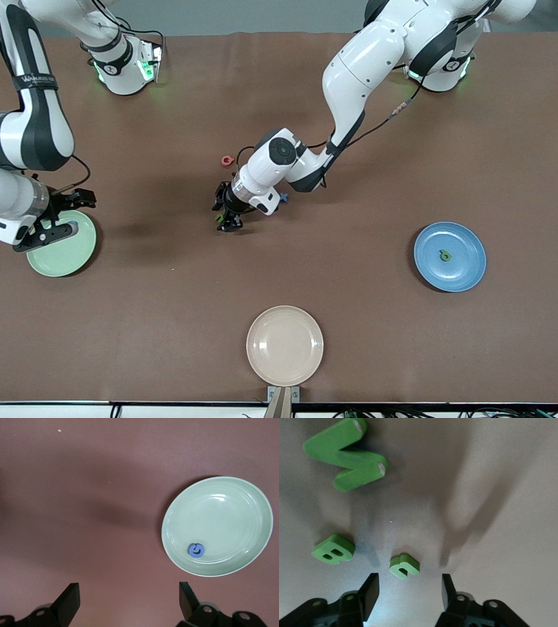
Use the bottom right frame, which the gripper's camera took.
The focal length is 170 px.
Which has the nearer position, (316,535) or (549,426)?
(549,426)

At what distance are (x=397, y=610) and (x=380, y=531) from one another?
0.530 ft

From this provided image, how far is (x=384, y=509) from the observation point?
0.378 feet

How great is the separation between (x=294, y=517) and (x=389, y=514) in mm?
68

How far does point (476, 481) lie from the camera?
100 mm

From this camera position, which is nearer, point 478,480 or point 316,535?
point 478,480

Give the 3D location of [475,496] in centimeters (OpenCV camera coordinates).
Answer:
(3.6, -1.6, 10.7)

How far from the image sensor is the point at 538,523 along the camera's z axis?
0.122 m

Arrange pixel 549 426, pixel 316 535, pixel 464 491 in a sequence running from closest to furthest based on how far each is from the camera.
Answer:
pixel 549 426 → pixel 464 491 → pixel 316 535

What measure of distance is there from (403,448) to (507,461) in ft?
0.184

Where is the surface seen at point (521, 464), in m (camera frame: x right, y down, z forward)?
(0.056, -0.032, 0.092)

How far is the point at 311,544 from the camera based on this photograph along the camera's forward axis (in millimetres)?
142

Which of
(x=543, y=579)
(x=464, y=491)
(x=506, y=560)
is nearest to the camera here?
(x=464, y=491)

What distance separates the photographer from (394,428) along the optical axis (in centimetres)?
8.1

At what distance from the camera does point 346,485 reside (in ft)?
0.308

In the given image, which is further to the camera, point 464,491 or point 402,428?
point 464,491

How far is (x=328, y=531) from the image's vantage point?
0.131 meters

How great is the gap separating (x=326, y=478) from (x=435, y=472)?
0.063m

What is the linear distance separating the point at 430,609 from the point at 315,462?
0.736 feet

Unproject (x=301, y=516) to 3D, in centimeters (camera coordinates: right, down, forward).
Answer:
(-8.3, -0.4, 12.1)

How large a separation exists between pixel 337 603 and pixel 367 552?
0.149 ft

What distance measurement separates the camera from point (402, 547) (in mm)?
143

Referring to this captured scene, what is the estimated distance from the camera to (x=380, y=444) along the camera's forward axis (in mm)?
87
